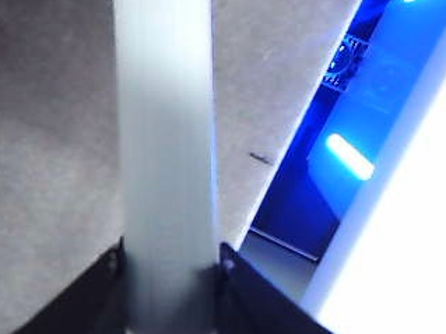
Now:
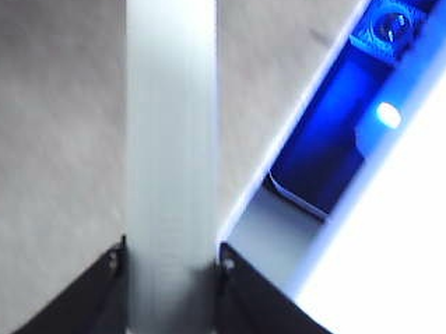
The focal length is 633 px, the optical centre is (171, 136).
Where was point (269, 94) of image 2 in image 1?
hidden
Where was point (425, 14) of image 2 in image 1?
[365, 42]
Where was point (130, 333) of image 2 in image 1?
moved
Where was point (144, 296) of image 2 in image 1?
moved
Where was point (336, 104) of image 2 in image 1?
hidden
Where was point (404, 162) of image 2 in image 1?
[357, 278]
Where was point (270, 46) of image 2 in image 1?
hidden
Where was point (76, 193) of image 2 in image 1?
out of view
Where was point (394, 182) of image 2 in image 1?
[349, 299]
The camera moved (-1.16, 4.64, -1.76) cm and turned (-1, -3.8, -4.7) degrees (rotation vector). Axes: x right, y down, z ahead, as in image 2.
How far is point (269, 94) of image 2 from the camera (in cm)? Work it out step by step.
In image 1: hidden, so can't triangulate
Depth by eye ≈ 25.4 cm
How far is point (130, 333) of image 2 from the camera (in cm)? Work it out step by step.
In image 1: it moved, so can't triangulate
Depth by eye ≈ 12.1 cm
